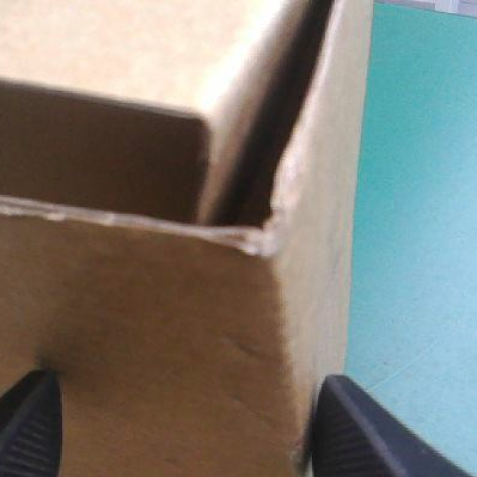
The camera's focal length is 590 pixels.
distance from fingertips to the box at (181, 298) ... 4.8 cm
